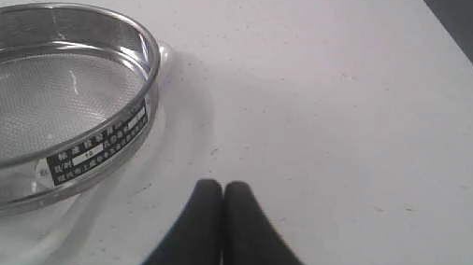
Which of the two, the sieve located at column 28, row 100 or the tray located at column 8, row 249, is closer to the fingers of the gripper?

The nearer one: the tray.

